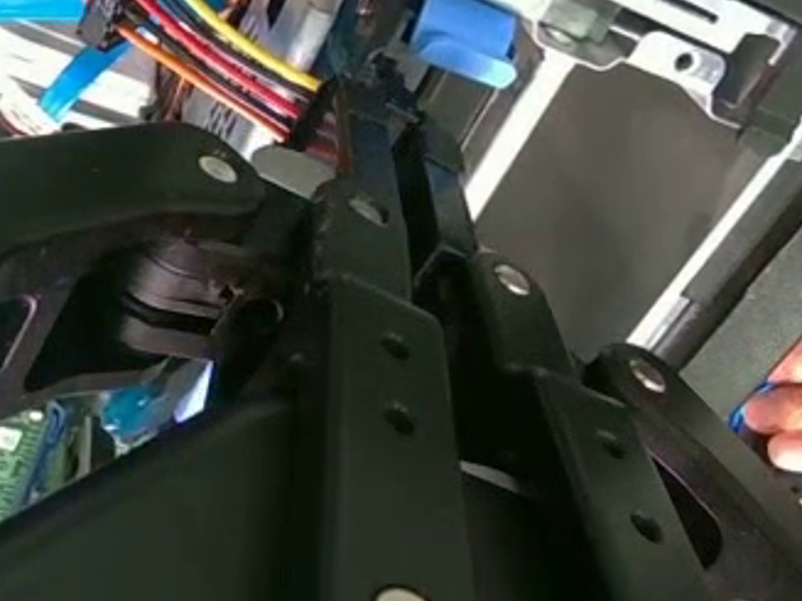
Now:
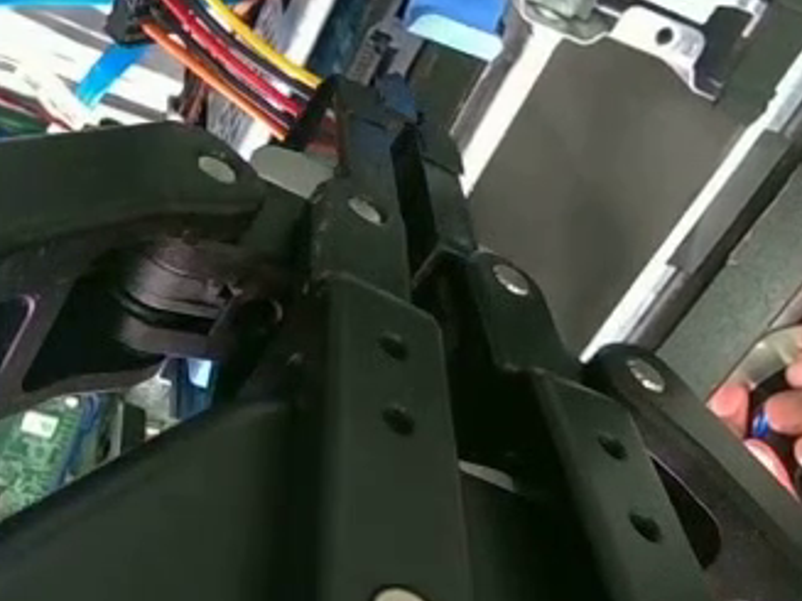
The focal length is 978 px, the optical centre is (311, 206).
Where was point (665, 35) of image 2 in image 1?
[685, 61]
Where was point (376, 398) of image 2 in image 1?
on the gripper
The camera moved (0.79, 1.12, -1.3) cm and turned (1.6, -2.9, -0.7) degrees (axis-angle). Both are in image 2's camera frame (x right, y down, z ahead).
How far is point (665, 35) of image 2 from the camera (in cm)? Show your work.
In image 1: (685, 61)
Lens distortion: small
With the camera's turn undone = (685, 61) rotated by (-1.6, 2.9, 0.7) degrees = (743, 91)
Shift in x = 743 - 665 = 78 px
Pixels from centre = 743 - 311 = 432 px
Depth = (focal length · move right - pixels from centre · move ahead) / shift = (978 · 0.79 - 432 · (-1.3)) / 78 = (772.62 - (-561.6)) / 78 = 1334.22 / 78 = 17.1 cm
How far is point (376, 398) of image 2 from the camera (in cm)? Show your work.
In image 1: it moves with the camera, so can't triangulate
Depth by eye ≈ 8.3 cm
